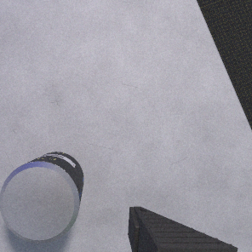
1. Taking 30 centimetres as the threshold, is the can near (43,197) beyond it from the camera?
No.
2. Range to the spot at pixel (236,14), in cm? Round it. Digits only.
112
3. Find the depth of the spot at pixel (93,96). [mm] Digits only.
351
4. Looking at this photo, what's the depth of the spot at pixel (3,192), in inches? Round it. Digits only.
9
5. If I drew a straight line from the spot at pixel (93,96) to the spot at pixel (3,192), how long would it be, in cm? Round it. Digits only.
17
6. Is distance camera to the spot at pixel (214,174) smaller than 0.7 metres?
Yes.
